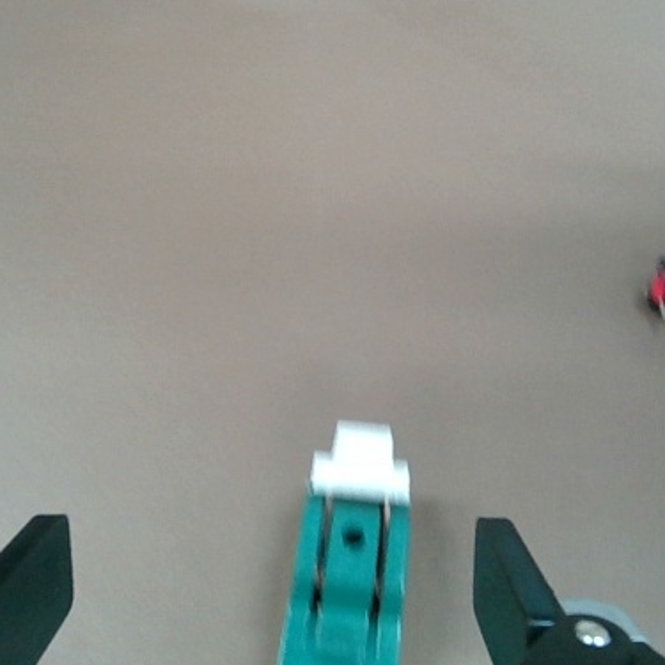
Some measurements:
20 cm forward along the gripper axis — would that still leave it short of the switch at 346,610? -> no
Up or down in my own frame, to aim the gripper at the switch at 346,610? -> down
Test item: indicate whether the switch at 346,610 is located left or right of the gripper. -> right
